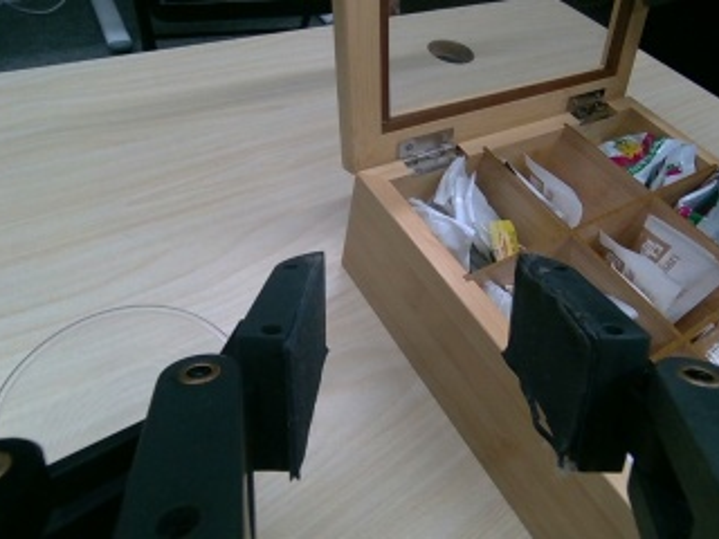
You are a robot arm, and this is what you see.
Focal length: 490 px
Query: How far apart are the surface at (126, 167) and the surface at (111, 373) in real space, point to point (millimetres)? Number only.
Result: 160
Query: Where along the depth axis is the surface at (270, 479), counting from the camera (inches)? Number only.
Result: 8.7
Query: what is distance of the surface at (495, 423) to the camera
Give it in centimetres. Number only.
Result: 21.4
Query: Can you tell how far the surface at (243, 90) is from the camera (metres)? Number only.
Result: 0.411
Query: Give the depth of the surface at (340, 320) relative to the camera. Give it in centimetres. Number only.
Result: 28.0
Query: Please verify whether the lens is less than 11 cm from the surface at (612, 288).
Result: no
